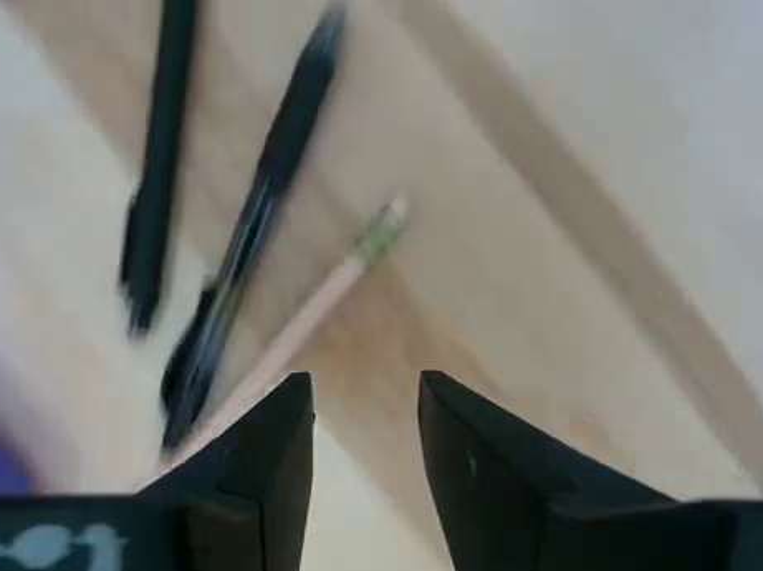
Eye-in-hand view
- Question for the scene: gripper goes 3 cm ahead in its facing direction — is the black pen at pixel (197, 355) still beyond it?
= yes
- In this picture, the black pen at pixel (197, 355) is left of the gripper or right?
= left
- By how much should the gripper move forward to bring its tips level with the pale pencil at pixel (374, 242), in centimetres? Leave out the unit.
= 5.9
